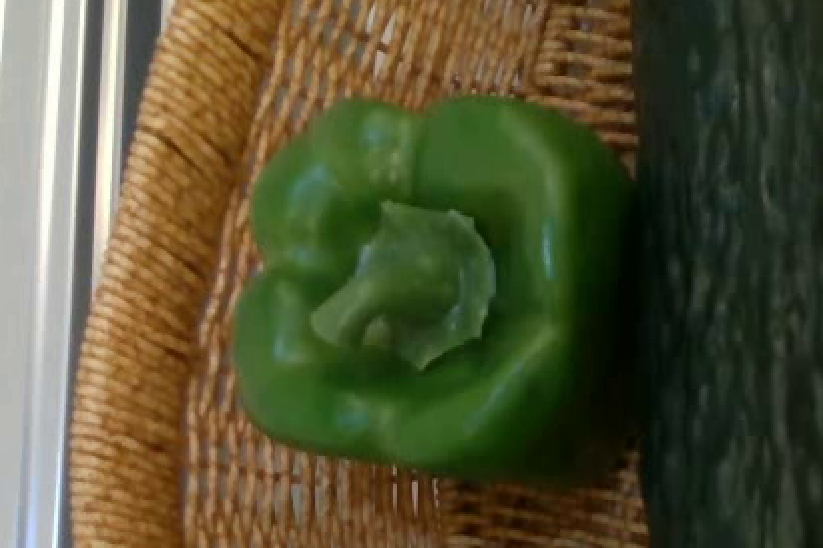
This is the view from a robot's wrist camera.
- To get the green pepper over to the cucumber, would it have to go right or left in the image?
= right
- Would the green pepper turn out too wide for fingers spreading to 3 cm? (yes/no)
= yes
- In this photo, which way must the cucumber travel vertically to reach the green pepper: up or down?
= up
